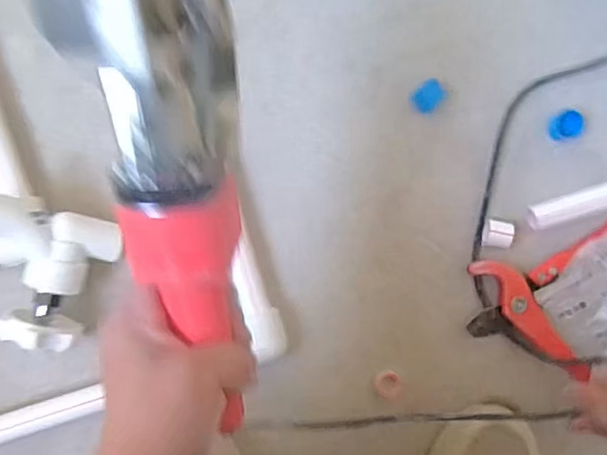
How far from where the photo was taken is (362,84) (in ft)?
1.824

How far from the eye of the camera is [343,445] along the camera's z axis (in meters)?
0.554

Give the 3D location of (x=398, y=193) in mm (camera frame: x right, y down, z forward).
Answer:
(95, -31, 558)

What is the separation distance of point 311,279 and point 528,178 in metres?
0.235

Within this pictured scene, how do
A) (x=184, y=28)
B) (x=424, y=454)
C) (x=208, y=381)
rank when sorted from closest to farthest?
(x=184, y=28), (x=208, y=381), (x=424, y=454)

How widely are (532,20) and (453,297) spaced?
0.906 ft

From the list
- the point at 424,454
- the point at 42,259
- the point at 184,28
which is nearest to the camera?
the point at 184,28

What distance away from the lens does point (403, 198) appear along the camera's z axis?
0.558m

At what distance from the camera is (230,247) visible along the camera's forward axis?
31.3 centimetres

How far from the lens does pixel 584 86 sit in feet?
1.773

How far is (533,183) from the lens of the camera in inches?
21.75

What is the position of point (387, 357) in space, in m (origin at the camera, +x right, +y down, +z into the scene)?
(0.086, 0.133, 0.558)

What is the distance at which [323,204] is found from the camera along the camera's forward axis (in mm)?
552

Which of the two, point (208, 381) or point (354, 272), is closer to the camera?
point (208, 381)

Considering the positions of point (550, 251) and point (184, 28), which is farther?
point (550, 251)

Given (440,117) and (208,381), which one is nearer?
(208,381)

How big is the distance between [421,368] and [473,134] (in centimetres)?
23.5

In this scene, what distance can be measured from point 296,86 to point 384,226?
0.154m

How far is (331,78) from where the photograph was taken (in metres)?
0.556

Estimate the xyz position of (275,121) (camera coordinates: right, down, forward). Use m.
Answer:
(-0.023, -0.095, 0.546)

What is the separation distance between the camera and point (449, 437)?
524mm

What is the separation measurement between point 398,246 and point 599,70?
0.249m

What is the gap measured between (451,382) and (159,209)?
15.02 inches
